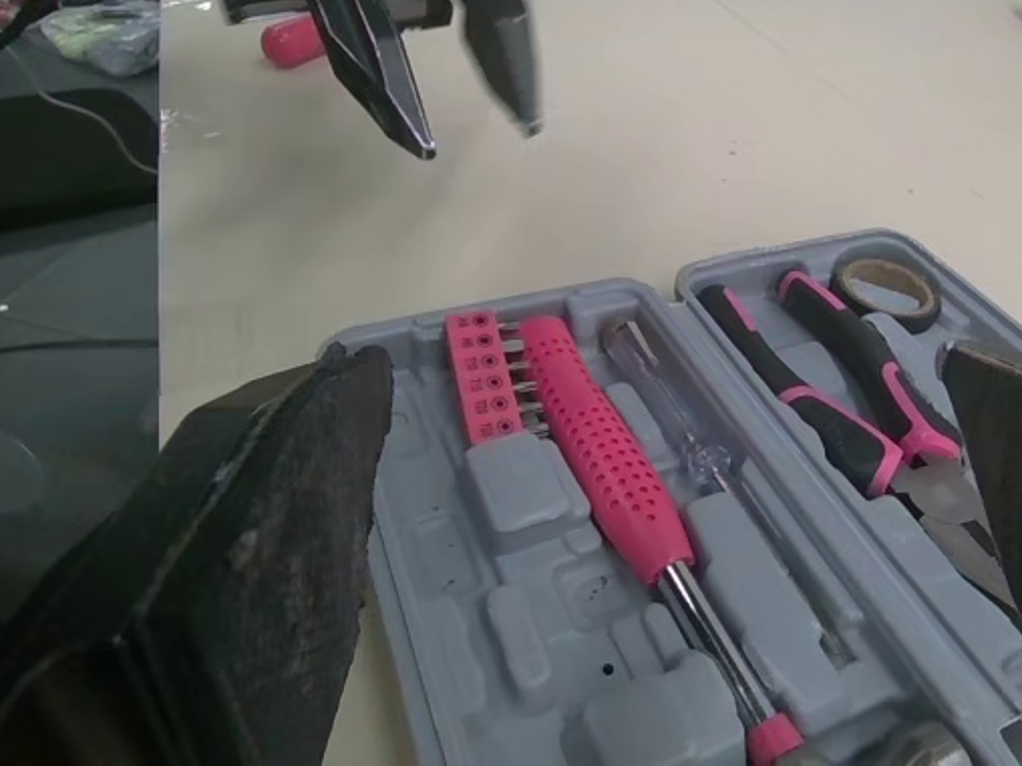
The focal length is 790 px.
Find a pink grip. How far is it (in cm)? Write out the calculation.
Pixel: (636, 513)
Edges: (568, 462), (629, 430)
Span in the image = sqrt((629 - 568)**2 + (462 - 430)**2) = 69 px
Physical span ~ 2.0 cm
Depth = focal length * physical span / span in the image = 790 * 2.0 / 69 = 22.9 cm
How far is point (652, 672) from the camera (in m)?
0.189
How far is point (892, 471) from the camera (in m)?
0.237
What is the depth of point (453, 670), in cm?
18.3
